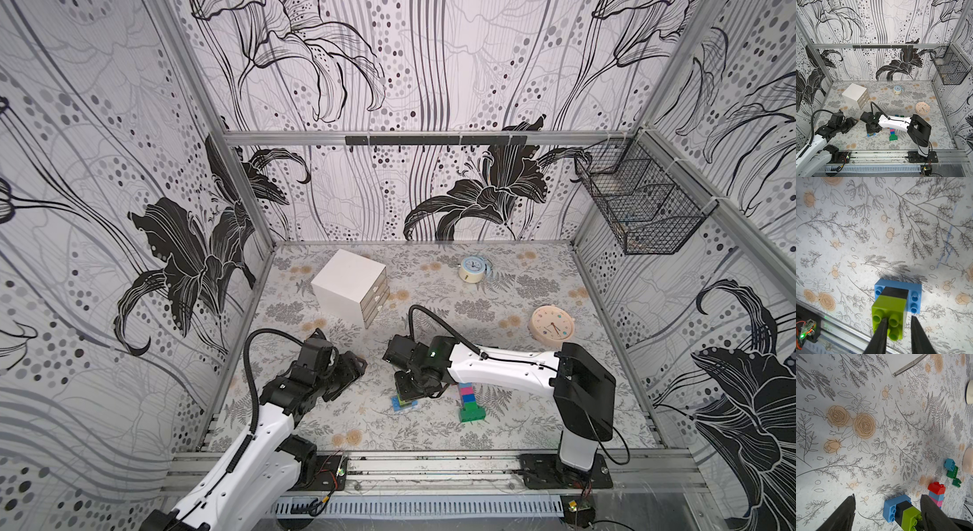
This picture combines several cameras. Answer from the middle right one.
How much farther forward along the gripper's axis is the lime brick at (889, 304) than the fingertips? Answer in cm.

approximately 1.0 centimeters

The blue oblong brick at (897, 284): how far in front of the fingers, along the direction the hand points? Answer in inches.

approximately 1.9 inches

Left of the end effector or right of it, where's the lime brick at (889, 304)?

left

